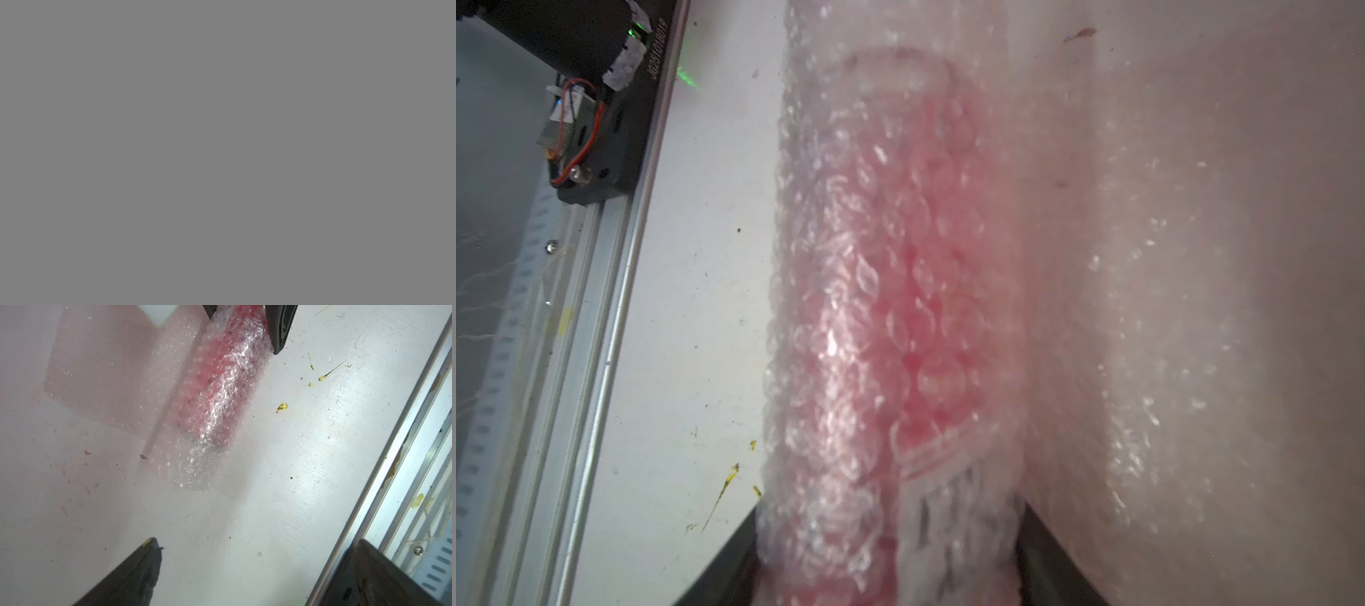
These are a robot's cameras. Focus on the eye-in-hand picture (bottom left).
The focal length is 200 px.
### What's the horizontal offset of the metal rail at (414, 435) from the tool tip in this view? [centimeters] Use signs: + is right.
17.2

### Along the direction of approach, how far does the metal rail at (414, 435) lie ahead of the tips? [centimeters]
12.8

